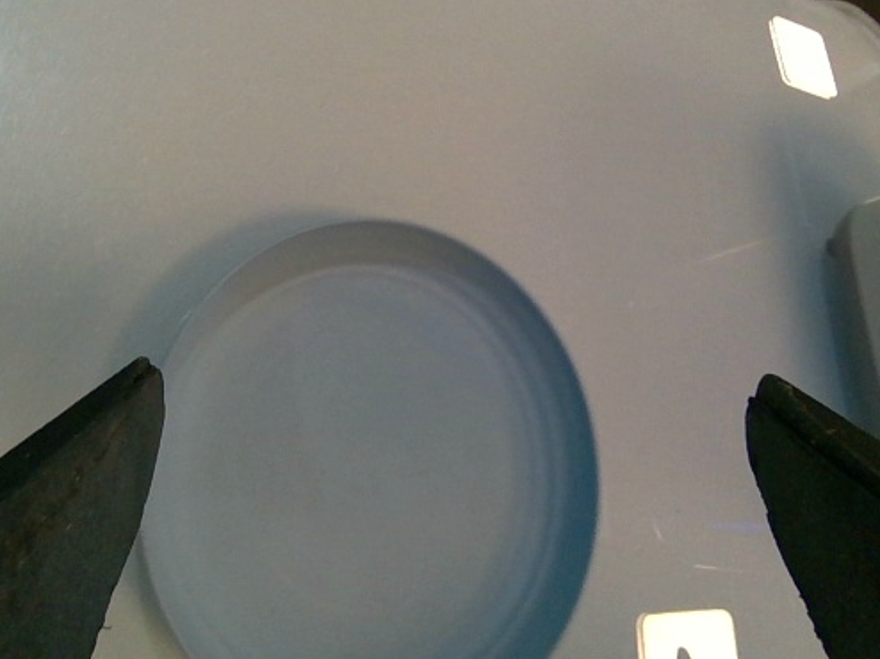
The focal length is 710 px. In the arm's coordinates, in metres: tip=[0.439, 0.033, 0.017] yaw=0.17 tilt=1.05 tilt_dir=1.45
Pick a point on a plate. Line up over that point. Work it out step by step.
Plate: pixel (374, 488)
Where the gripper would land: (167, 503)
Offset right in the picture: about 0.083 m
Offset up in the picture: about 0.011 m
Picture right, in the arm's axes = (cos(yaw), sin(yaw)) = (cos(0.17), sin(0.17)) = (0.986, 0.169)
Picture up, in the arm's axes = (-sin(yaw), cos(yaw)) = (-0.169, 0.986)
Move = offset right * picture right + offset up * picture up = 0.083 * (0.986, 0.169) + 0.011 * (-0.169, 0.986) = (0.080, 0.025) m
Goal = tip + move = (0.439, 0.033) + (0.080, 0.025) = (0.519, 0.058) m
Length of the move = sqrt(0.080^2 + 0.025^2) = 0.084 m
Lined up already (within 0.02 m)? 0.084 >= 0.02, so no
